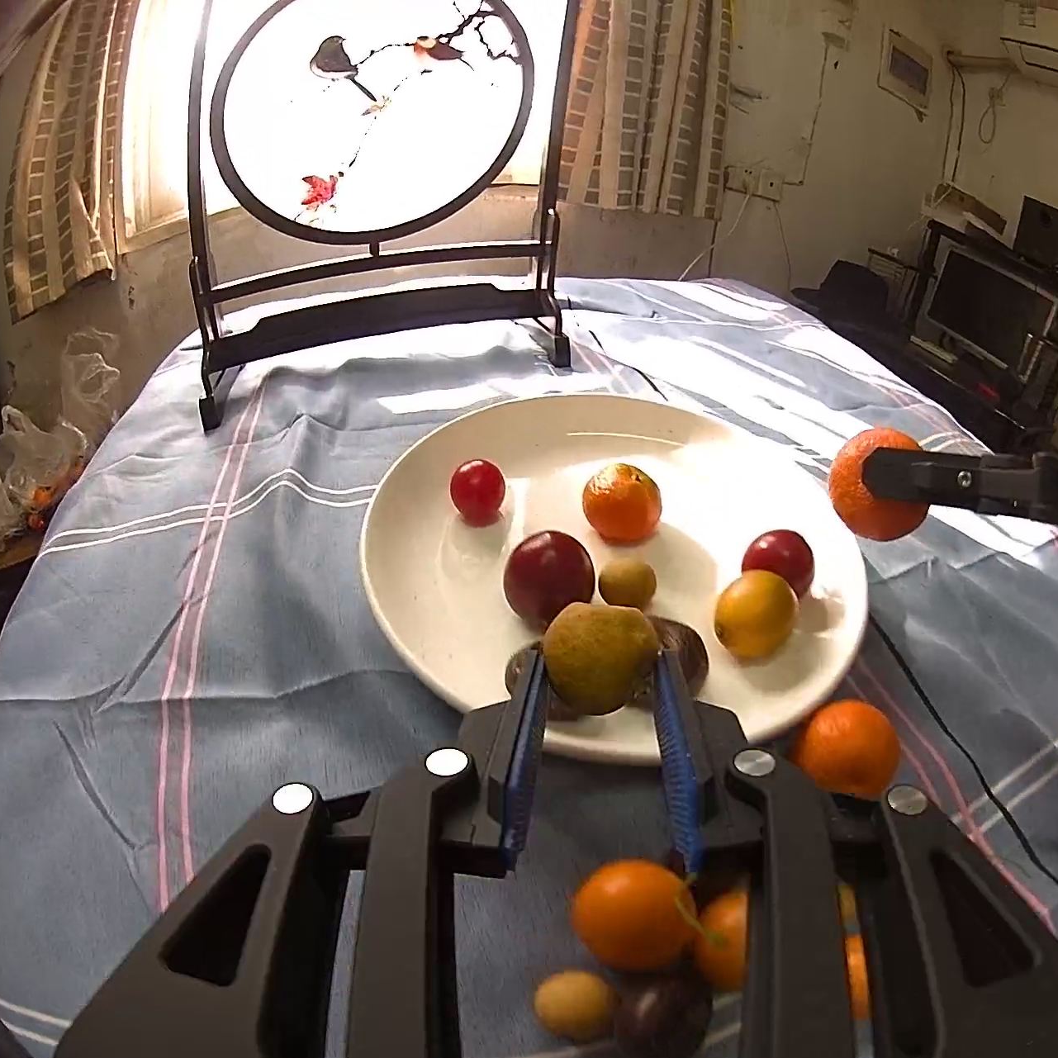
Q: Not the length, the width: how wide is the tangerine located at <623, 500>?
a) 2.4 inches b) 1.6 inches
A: b
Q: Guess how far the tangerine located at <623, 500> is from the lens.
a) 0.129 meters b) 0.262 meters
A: b
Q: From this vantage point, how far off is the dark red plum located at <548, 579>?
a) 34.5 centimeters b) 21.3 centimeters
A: b
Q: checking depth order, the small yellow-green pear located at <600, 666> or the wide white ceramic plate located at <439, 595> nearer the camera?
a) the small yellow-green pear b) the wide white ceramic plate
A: a
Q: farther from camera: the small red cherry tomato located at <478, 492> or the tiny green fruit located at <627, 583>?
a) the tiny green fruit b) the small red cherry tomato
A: b
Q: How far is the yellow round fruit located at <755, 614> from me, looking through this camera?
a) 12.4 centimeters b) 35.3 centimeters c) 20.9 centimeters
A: c
